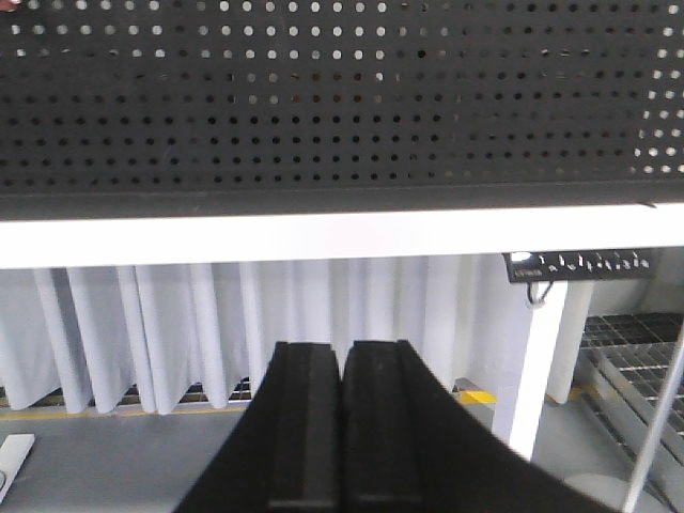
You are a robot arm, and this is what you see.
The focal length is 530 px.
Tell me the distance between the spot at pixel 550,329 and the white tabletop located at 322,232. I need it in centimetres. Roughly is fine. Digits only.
52
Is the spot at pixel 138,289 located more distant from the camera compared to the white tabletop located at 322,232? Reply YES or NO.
YES
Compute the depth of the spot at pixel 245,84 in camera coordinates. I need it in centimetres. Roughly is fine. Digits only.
41
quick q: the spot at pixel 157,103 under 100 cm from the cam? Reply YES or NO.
YES
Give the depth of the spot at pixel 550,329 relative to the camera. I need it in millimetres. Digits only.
821
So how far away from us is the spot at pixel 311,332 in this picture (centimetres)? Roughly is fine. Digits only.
135
